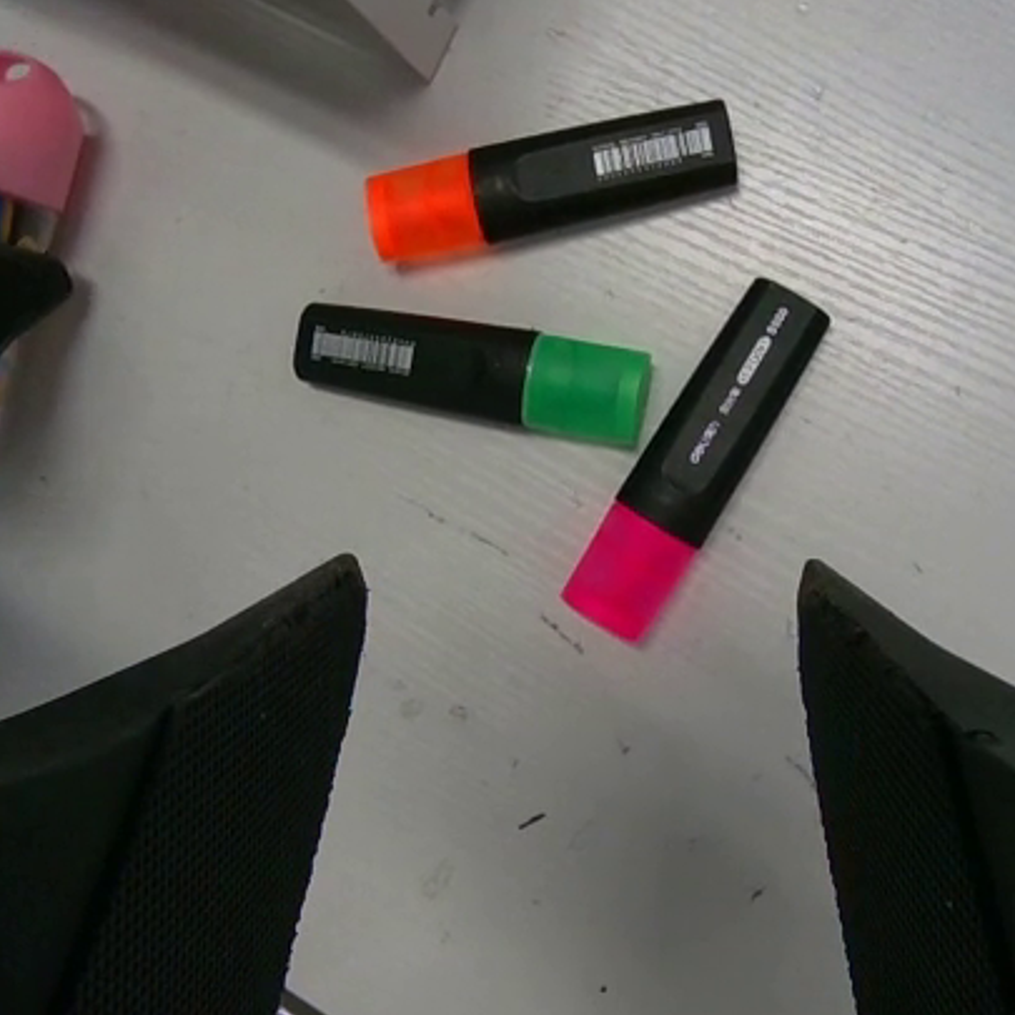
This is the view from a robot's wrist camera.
the green-capped seen at (582, 387) physical width (meters): 0.033
the pink-capped highlighter seen at (672, 499) length estimate (meters): 0.105
width (the pink-capped highlighter seen at (672, 499)) (meters): 0.026
the green-capped seen at (582, 387) depth (meters): 0.269
longest side of the orange-capped highlighter seen at (464, 204) (meters): 0.105
the orange-capped highlighter seen at (464, 204) camera distance (meters): 0.274
the orange-capped highlighter seen at (464, 204)_width (meters): 0.024
